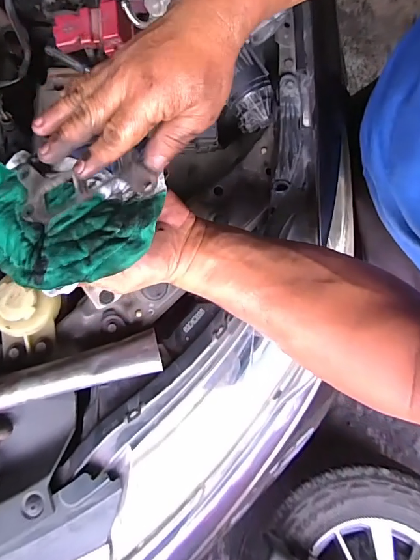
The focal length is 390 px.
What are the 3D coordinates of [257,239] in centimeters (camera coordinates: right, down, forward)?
(3.9, -4.3, 35.5)

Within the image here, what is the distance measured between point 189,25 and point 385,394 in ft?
0.994

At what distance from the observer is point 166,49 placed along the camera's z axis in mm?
232

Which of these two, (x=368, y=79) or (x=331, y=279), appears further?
(x=368, y=79)

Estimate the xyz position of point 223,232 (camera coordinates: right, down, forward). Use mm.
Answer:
(9, -50, 356)

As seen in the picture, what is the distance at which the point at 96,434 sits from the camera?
0.433 metres

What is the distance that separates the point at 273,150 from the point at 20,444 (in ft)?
1.409

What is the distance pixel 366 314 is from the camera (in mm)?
332

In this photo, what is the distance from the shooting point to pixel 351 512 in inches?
51.12

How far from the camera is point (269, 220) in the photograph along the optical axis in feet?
1.484

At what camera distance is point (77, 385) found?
0.417 m

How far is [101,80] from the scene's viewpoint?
0.253 meters

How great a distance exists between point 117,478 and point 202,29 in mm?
418

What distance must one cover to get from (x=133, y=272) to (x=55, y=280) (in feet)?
0.203

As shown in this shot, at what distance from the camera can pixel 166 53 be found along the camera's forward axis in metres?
0.231

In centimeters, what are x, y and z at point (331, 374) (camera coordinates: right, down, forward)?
(8.9, 6.2, 34.6)

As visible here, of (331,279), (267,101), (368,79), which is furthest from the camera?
(368,79)

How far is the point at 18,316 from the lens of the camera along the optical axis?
0.410 meters

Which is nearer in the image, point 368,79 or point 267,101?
point 267,101

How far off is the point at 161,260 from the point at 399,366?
0.620ft

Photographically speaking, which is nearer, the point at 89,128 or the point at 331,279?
the point at 89,128

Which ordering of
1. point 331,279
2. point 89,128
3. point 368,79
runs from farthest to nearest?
point 368,79 → point 331,279 → point 89,128

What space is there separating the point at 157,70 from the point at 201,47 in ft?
0.116
